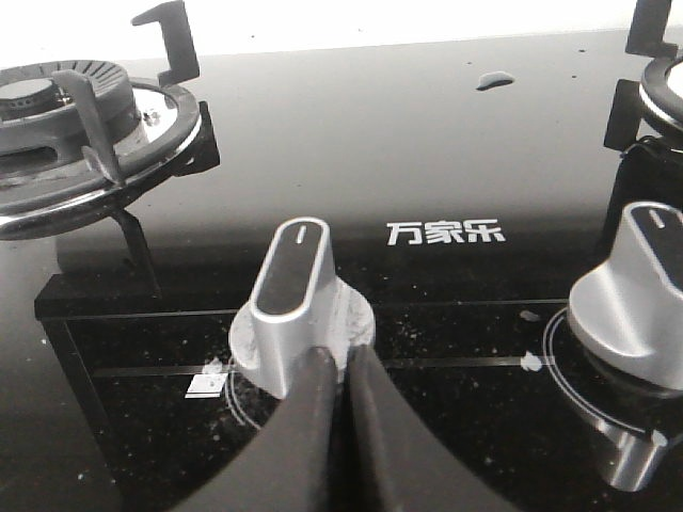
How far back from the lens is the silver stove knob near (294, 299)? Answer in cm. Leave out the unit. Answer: 13.3
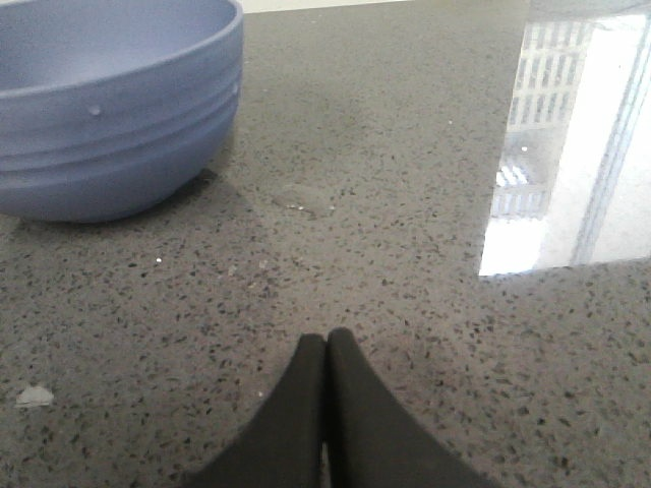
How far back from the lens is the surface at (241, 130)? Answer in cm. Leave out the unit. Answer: 29.1
